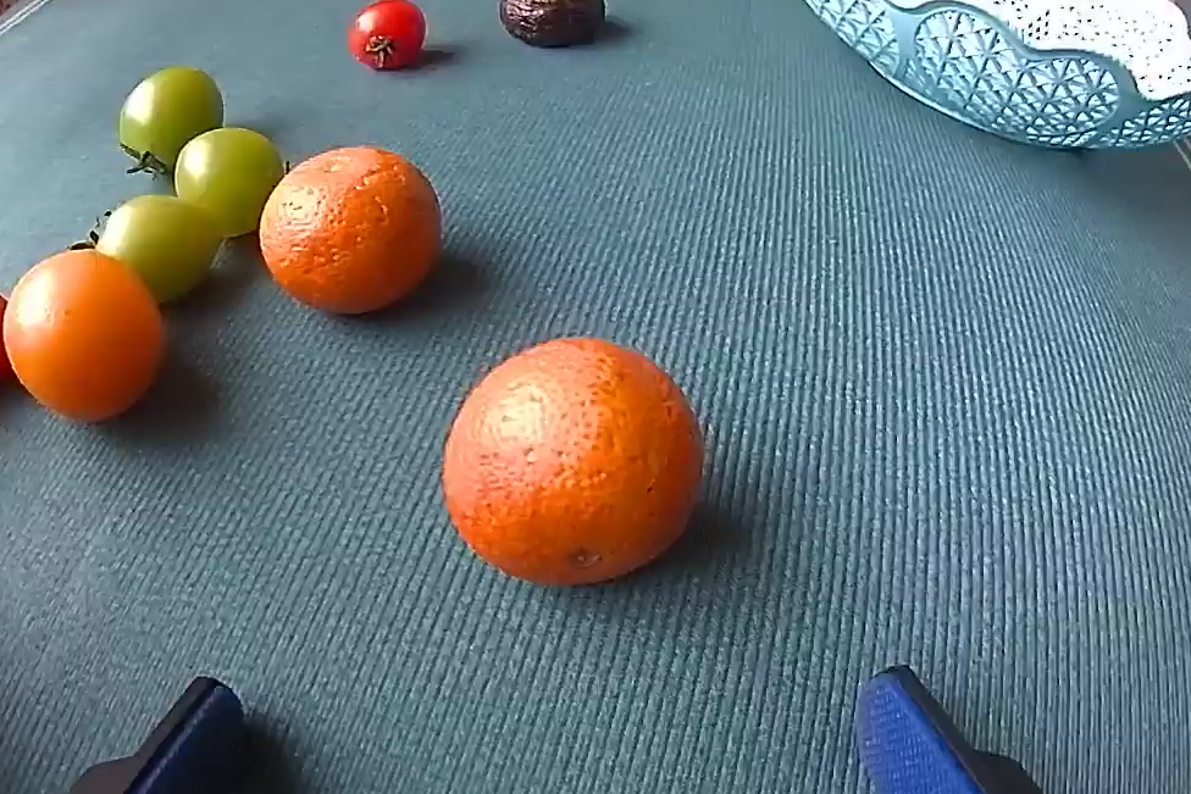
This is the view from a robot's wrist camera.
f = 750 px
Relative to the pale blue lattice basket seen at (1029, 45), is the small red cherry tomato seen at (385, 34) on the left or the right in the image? Left.
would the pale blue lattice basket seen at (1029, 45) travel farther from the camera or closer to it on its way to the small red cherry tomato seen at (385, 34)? Farther.
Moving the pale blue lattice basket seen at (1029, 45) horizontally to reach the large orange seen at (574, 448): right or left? Left.
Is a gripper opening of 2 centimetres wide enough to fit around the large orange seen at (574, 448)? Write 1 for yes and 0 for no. 0
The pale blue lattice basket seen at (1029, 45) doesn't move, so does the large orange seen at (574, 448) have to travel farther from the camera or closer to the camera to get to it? Farther.
